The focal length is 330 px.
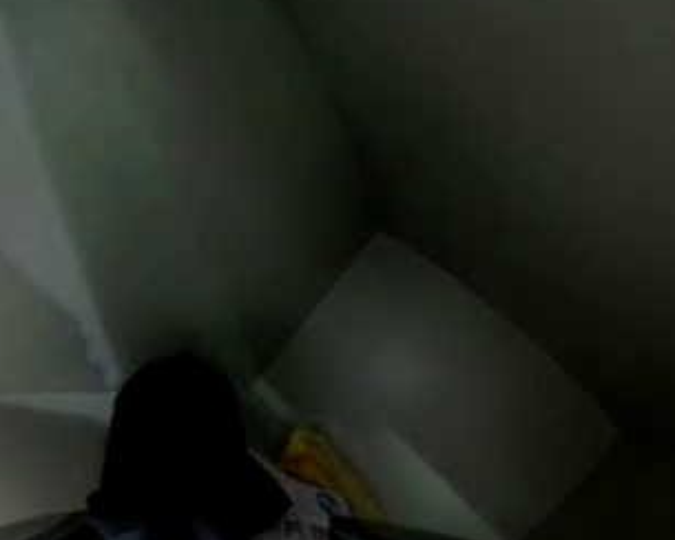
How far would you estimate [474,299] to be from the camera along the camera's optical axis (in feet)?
1.016

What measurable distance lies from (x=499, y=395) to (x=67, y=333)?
0.326m

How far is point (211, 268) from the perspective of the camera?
0.194 m

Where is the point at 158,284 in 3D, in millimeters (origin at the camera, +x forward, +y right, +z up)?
(164, -95, -5)

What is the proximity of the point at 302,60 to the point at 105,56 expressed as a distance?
0.105 m

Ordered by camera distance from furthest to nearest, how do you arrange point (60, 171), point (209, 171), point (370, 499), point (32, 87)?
point (370, 499)
point (209, 171)
point (60, 171)
point (32, 87)

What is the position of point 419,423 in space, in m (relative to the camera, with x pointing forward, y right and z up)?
(0.291, 0.079, -0.132)

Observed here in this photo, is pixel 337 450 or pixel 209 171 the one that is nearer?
pixel 209 171

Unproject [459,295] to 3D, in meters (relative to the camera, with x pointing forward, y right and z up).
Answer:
(0.314, 0.109, -0.020)

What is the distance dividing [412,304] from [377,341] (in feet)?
0.154

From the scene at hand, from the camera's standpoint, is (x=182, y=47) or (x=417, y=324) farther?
(x=417, y=324)

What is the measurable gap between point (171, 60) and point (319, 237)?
176 millimetres

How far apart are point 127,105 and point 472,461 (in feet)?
1.134

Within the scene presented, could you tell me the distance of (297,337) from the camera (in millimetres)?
333

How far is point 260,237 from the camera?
21.6cm

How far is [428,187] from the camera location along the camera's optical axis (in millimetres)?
229

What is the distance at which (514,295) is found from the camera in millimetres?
263

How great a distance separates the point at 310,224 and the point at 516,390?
221mm

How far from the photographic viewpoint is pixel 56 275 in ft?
0.363

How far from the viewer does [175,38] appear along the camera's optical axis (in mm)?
113

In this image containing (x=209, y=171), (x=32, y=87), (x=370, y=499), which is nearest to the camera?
(x=32, y=87)

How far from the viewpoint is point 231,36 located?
5.22 inches

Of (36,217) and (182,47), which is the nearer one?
(36,217)
